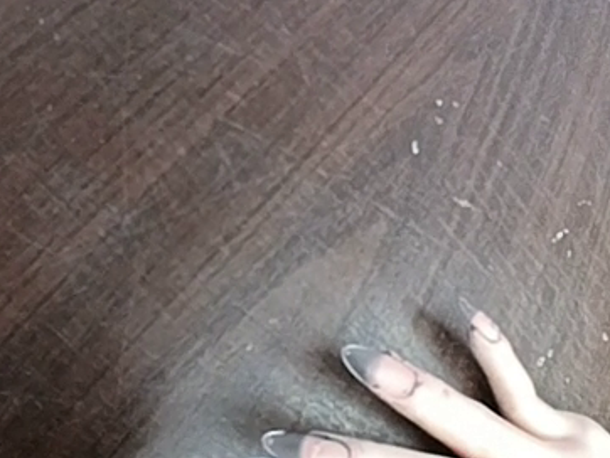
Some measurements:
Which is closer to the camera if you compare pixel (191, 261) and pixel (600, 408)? pixel (191, 261)
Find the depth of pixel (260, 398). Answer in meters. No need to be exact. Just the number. 0.14
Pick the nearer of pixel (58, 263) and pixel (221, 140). pixel (58, 263)
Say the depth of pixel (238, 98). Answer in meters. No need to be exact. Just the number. 0.15
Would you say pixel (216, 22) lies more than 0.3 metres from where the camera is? no
